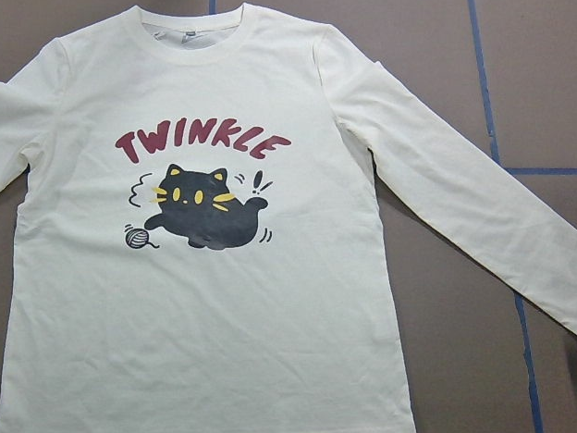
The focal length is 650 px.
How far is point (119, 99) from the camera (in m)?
0.94
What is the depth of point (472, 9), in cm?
100.8
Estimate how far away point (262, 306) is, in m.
0.83
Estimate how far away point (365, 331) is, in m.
0.82
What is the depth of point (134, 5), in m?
1.00
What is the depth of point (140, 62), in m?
0.95
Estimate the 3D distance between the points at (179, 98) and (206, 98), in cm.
3.9
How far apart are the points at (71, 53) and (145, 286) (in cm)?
37.8
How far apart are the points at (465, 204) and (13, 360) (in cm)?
63.1
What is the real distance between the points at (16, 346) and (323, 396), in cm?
38.6
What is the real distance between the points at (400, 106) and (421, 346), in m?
0.35
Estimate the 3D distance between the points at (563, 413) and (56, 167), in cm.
72.3
